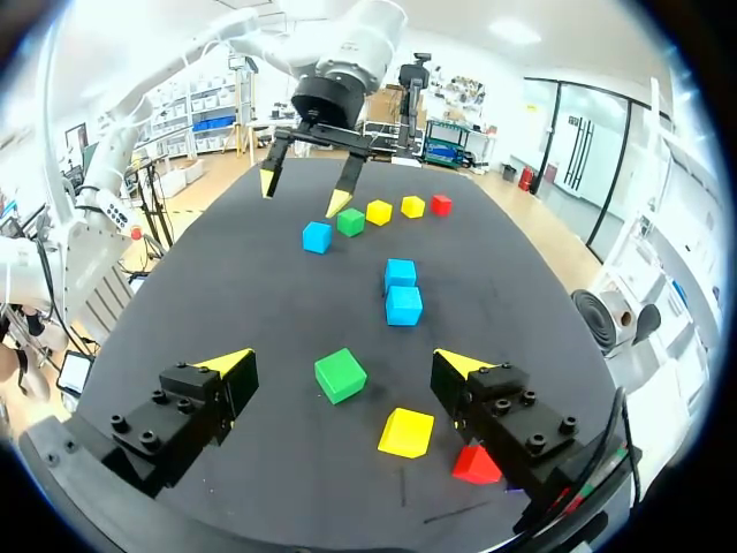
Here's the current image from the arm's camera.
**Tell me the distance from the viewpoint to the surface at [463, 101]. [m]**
3.47

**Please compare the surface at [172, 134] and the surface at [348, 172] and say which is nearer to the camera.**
surface at [348, 172]

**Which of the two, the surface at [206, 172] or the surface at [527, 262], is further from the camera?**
surface at [206, 172]

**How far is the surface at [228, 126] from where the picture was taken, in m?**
3.39

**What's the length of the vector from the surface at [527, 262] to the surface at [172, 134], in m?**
3.61

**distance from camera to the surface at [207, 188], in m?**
2.38

